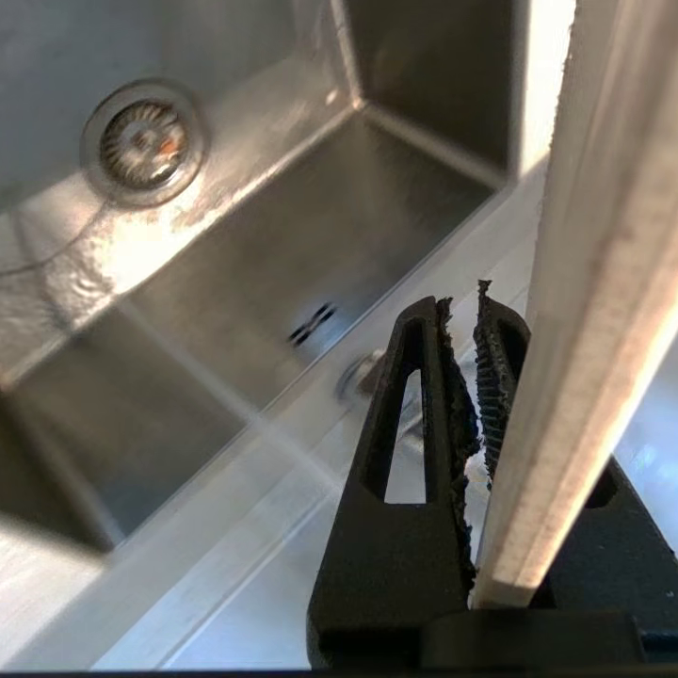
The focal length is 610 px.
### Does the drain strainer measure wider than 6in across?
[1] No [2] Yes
1

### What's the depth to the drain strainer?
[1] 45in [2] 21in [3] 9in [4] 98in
2

